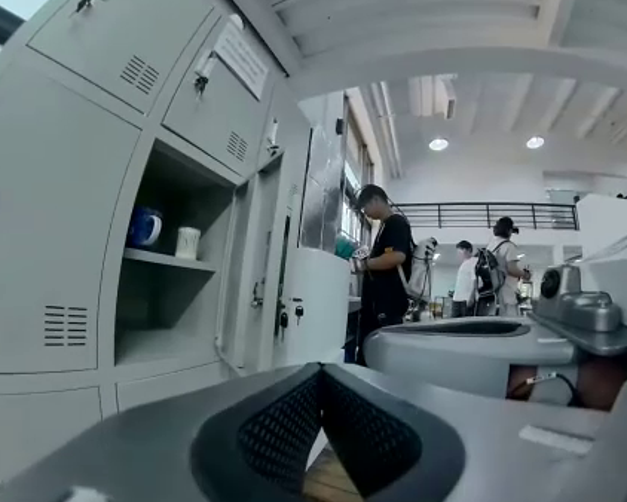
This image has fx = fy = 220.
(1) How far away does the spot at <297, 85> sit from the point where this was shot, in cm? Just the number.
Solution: 161.3
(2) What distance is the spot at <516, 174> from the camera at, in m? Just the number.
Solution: 4.679
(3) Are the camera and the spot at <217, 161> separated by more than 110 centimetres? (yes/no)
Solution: no
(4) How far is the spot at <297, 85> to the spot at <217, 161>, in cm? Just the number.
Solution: 159.4
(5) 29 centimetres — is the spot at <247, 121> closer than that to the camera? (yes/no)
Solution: no
